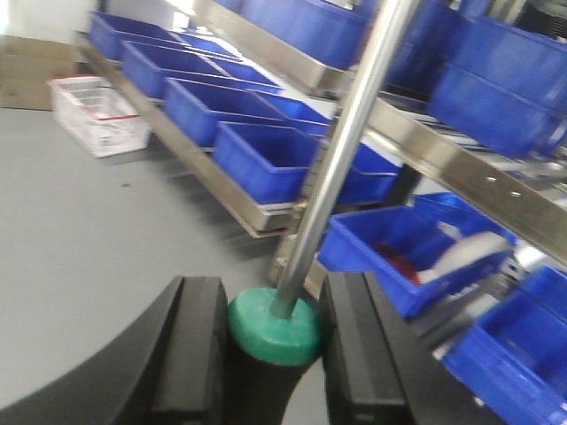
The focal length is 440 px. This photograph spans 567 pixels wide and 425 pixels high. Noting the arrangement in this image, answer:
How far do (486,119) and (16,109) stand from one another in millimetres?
2293

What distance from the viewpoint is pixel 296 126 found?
7.062 feet

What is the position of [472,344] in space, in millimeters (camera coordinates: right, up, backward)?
(508, -388, -1132)

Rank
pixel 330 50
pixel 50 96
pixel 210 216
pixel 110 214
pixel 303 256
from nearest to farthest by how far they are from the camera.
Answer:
pixel 303 256 < pixel 330 50 < pixel 110 214 < pixel 210 216 < pixel 50 96

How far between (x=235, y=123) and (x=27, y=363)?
1052mm

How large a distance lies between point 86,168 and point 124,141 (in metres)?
0.258

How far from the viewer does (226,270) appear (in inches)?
70.22

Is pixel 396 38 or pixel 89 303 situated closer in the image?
pixel 396 38

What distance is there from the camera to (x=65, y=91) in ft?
7.299

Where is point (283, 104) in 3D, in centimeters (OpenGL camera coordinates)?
(6.1, 51.8, -257.2)

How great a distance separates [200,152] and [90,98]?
41.99 inches

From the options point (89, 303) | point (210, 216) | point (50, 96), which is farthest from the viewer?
point (50, 96)

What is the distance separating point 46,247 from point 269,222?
828 millimetres

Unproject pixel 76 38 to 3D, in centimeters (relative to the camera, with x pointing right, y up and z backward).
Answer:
(-114.4, 90.1, -257.5)

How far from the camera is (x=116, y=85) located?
222.6cm

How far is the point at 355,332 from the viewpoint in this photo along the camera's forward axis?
0.092m

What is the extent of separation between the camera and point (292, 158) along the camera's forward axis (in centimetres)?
203.6

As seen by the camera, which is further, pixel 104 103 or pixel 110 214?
pixel 104 103

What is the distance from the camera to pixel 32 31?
254.5 cm

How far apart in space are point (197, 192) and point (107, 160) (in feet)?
1.571

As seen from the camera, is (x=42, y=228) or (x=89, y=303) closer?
(x=89, y=303)

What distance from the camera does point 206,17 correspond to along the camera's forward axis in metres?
1.549

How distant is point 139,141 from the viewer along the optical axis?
2354 millimetres
